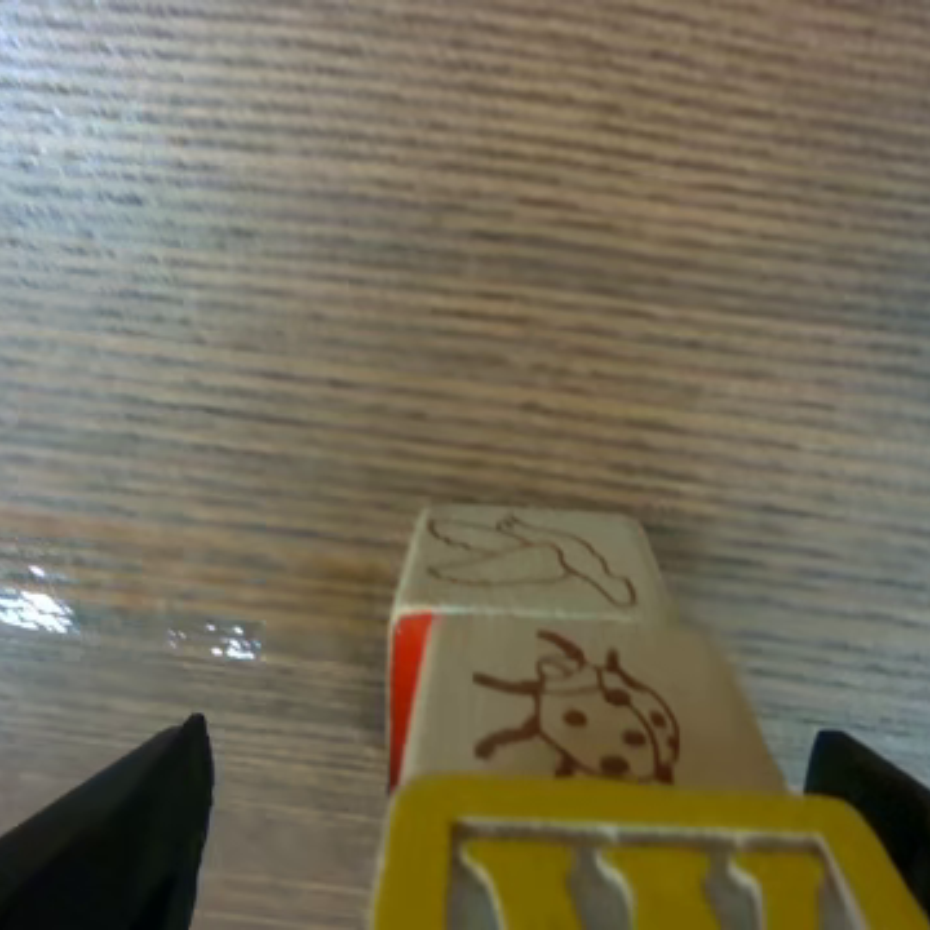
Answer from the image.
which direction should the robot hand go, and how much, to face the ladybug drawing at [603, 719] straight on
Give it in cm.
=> Right: 0.9 cm / up: 2.1 cm
